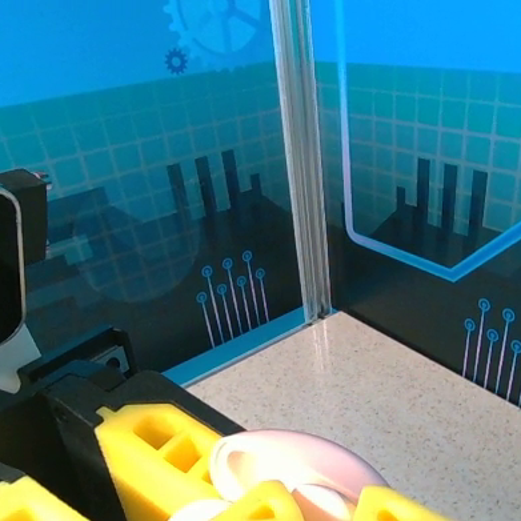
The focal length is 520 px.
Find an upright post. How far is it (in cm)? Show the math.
Position in the image: (303, 159)
Endpoints: (287, 161), (320, 158)
Size in the image = √((320 − 287)² + (161 − 158)²) = 33 px
Real size ≈ 5.3 cm
Depth = focal length × real size / size in the image = 520 × 5.3 / 33 = 83.5 cm
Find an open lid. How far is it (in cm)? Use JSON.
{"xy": [297, 459], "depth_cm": 10.7}
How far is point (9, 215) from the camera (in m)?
0.103
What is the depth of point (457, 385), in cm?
73.9
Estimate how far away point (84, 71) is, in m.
0.606
